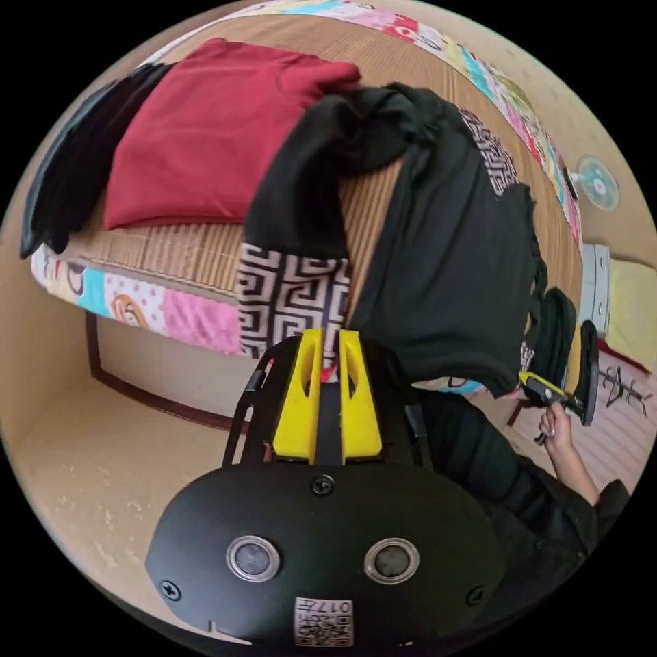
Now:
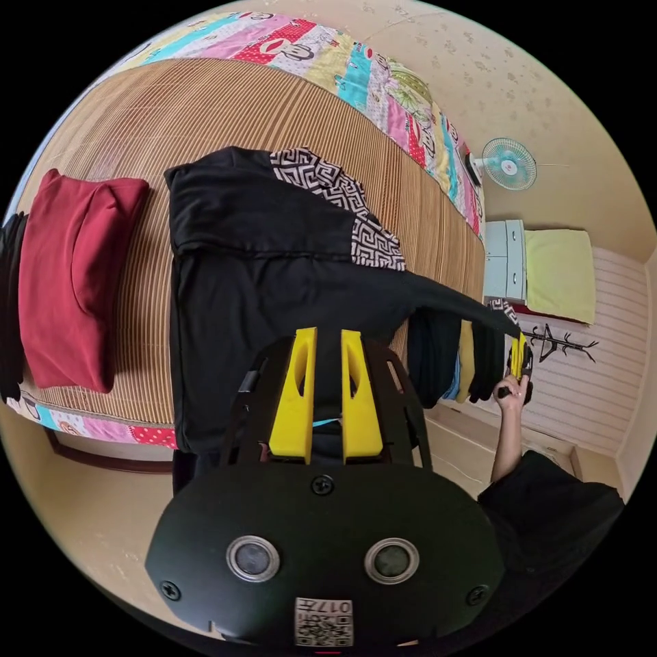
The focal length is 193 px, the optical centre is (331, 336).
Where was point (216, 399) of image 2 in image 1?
[414, 303]
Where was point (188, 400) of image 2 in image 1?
[384, 290]
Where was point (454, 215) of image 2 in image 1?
[564, 221]
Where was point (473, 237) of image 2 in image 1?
[576, 249]
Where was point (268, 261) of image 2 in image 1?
[474, 187]
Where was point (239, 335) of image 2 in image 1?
[451, 240]
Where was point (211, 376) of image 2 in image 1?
[418, 272]
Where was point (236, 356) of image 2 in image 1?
[445, 260]
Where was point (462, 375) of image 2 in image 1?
[569, 379]
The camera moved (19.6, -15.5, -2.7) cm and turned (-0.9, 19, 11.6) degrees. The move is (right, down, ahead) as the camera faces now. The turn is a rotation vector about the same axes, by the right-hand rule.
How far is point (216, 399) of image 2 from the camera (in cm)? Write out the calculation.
Match in image 1: (414, 303)
Lens distortion: too large to triangulate
Depth ≈ 26.6 cm
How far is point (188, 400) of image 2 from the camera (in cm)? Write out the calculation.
Match in image 1: (384, 290)
Lens distortion: too large to triangulate
Depth ≈ 23.8 cm
